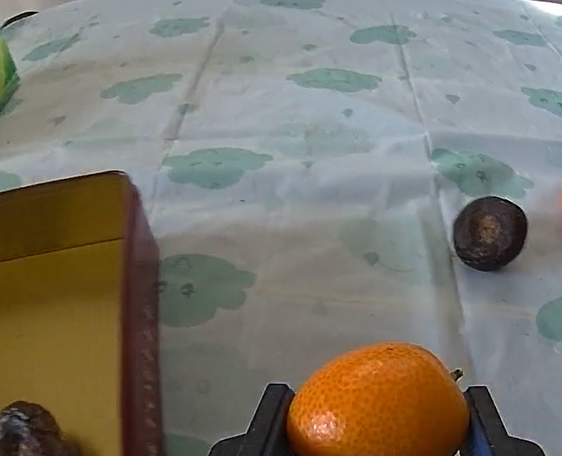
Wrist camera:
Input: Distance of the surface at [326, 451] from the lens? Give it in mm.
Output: 92 millimeters
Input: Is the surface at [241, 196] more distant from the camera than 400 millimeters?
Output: No
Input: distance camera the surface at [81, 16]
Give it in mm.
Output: 522 millimeters
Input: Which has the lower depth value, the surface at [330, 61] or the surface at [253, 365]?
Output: The surface at [253, 365]
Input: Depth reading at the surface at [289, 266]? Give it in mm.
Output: 243 millimeters
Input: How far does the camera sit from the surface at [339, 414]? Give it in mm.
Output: 92 millimeters
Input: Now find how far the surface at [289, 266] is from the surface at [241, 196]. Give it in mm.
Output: 59 millimeters
